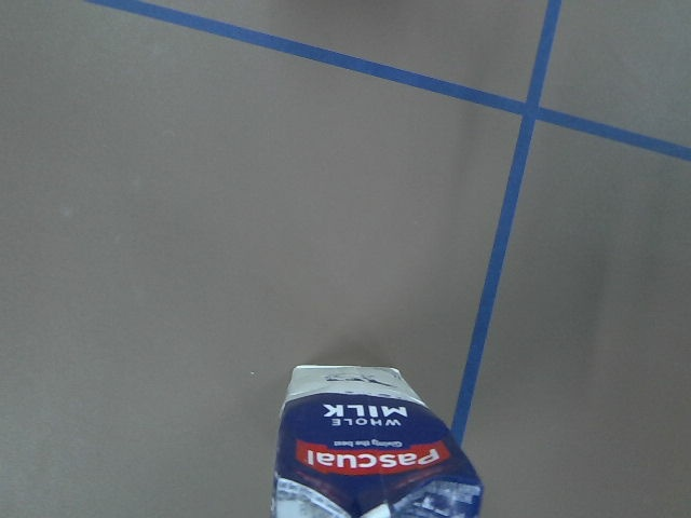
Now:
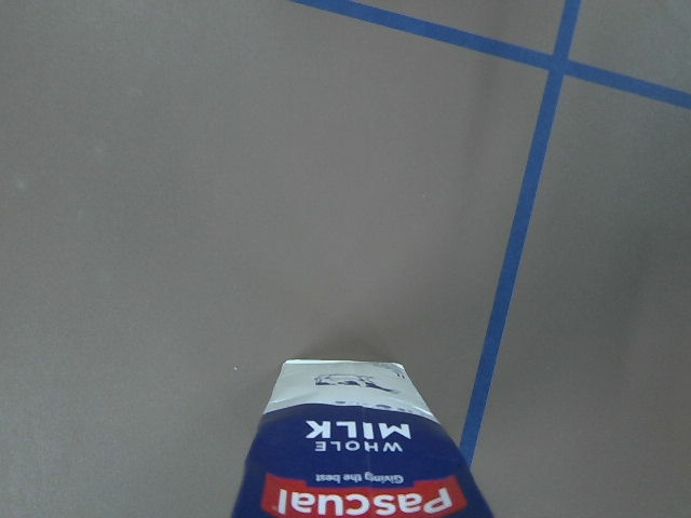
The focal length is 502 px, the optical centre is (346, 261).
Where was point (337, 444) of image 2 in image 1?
[349, 420]
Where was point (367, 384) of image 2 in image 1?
[370, 381]
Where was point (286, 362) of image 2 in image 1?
[297, 367]
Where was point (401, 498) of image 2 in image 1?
[400, 456]
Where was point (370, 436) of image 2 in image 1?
[375, 415]
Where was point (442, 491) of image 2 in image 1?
[432, 450]
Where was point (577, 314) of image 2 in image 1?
[550, 325]
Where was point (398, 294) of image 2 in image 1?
[395, 307]
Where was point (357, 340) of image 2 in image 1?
[359, 348]
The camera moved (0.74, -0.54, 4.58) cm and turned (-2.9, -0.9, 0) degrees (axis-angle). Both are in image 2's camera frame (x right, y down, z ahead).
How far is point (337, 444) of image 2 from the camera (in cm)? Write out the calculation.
Same point in image 1: (349, 420)
Lens distortion: small
Without the rotation = (349, 420) rotated by (2.9, 0.9, 0) degrees = (357, 392)
Shift in y = 392 - 444 = -52 px
Pixels from centre = 392 - 261 = 131 px
Depth = (focal length × move down - pixels from centre × move ahead) / shift = (502 × (-0.54) - 131 × 4.58) / (-52) = (-271.08 - 599.98) / (-52) = -871.06 / (-52) = 16.8 cm
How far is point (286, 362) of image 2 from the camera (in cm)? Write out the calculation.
Same point in image 1: (297, 367)
Lens distortion: small
Without the rotation = (297, 367) rotated by (2.9, 0.9, 0) degrees = (305, 341)
Shift in y = 341 - 362 = -21 px
Pixels from centre = 341 - 261 = 80 px
Depth = (focal length × move down - pixels from centre × move ahead) / shift = (502 × (-0.54) - 80 × 4.58) / (-21) = (-271.08 - 366.4) / (-21) = -637.48 / (-21) = 30.4 cm
